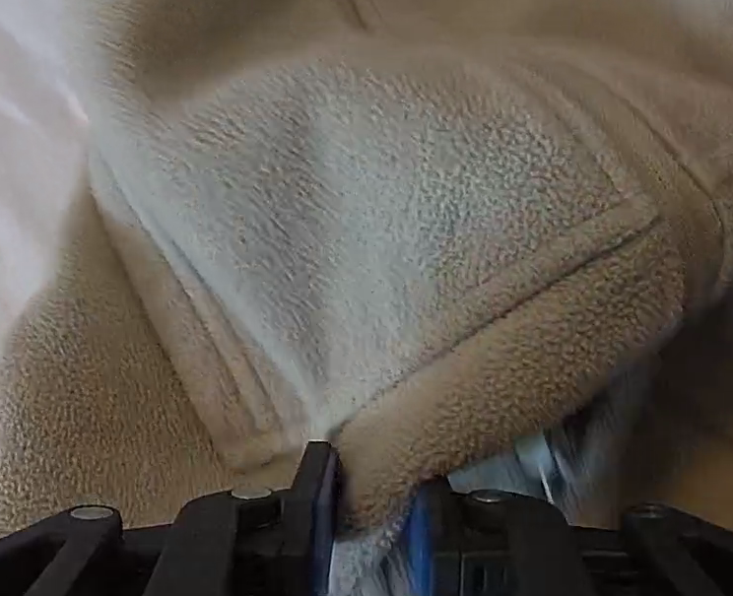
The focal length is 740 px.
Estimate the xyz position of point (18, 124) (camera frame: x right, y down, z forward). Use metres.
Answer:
(-0.176, -0.087, 0.334)

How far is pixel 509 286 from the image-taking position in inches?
4.87

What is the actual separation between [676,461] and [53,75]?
13.24 inches

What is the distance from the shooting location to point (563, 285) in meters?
0.122

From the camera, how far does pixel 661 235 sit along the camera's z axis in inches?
4.67

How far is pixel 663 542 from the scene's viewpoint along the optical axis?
0.087m

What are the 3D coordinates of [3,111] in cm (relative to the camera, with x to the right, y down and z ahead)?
(-19.0, -9.7, 34.1)

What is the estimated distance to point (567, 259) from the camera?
12.1 centimetres

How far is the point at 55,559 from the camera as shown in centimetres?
8.1

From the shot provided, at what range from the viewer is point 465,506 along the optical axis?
11.0cm

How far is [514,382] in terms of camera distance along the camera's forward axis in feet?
0.402

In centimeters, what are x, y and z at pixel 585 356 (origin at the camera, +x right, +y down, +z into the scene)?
(3.8, 1.0, 12.3)

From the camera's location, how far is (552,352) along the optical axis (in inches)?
4.81
